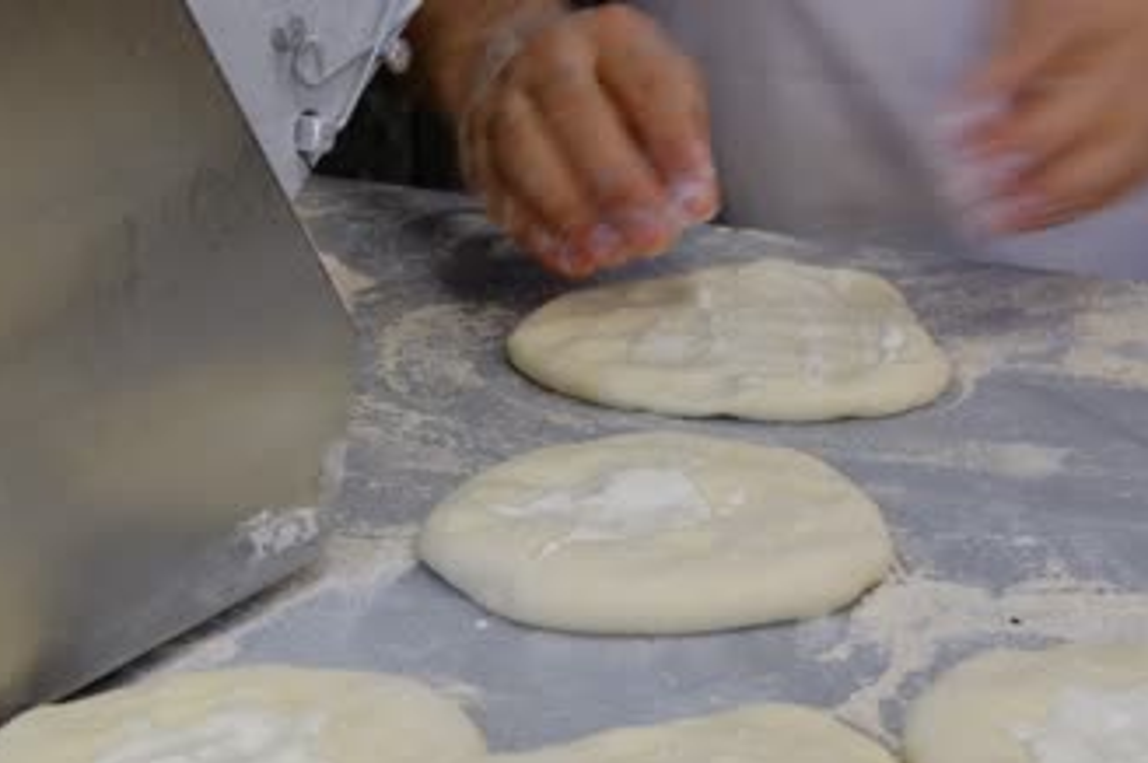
Query: What's the distance to the flattened dough round located at column 659, row 537 from the camera position? I need it in centimetres.
Result: 124.8 cm
Query: does the surface at column 554, row 222 sit closer to the lens than the surface at column 453, row 754 does
Answer yes or no.
Result: no
Query: Estimate depth: the surface at column 169, row 260. I need it in centimetres.
Result: 115.2 cm
Query: Where along the depth axis is the surface at column 22, row 607, counting from the camera? I need it in centimetres.
Result: 112.0 cm
Query: Distance between the flattened dough round located at column 659, row 537 and the surface at column 169, row 260 please
I need it in centimetres.
Result: 22.3 cm
